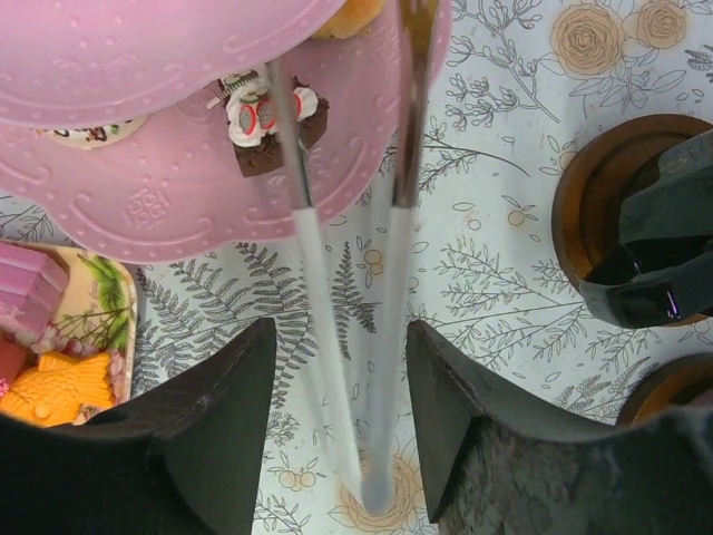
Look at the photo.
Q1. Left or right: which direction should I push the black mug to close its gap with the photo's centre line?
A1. left

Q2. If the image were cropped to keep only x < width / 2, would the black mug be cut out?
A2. yes

